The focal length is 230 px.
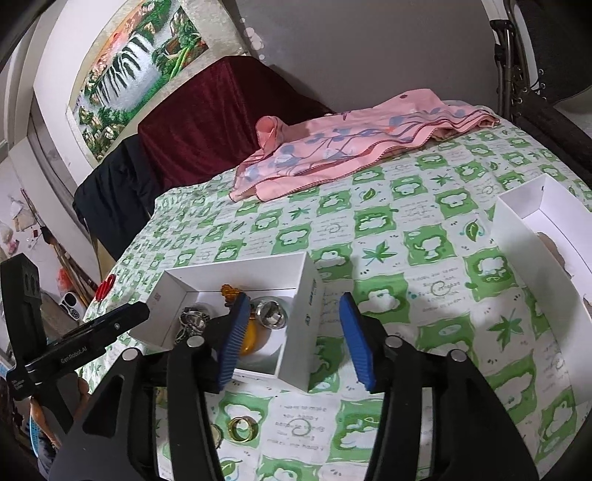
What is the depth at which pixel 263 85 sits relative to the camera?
491 millimetres

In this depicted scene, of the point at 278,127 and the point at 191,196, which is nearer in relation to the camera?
the point at 278,127

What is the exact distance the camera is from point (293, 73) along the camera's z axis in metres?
0.547

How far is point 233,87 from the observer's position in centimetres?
42.3

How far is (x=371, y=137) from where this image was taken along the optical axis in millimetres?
325

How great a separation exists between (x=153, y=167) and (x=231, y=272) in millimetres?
654

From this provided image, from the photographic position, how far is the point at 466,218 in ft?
0.567

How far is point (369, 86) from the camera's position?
52.4 centimetres

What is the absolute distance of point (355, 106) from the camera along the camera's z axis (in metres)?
0.582

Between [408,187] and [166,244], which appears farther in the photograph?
[166,244]

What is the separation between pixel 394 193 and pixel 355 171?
0.086m

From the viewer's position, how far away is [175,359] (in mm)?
64

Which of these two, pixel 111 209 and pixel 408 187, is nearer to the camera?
pixel 408 187

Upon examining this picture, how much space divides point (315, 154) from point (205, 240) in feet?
0.789

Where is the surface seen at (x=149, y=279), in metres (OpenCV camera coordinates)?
(-0.254, 0.065, 0.338)

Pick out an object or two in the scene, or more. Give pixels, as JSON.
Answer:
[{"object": "gold ring", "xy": [242, 428]}]

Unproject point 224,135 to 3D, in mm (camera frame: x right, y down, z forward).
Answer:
(-175, -273, 512)

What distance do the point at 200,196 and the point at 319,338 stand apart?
0.484m
